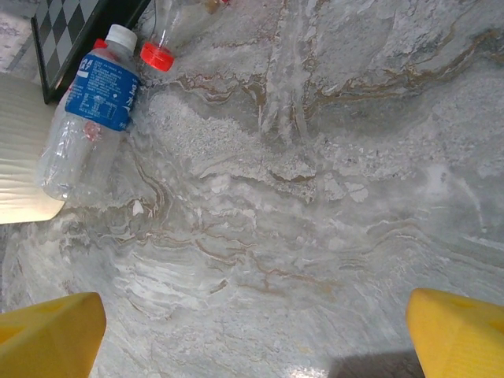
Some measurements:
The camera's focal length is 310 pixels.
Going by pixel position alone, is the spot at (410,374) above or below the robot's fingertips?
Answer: The spot at (410,374) appears below the robot's fingertips in the picture.
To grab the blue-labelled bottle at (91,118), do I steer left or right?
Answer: Left for the blue-labelled bottle at (91,118).
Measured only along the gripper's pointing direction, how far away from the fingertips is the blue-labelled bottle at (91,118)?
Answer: 0.268 m forward.
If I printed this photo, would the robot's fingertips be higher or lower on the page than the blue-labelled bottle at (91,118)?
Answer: In the photo, the robot's fingertips appear lower than the blue-labelled bottle at (91,118).
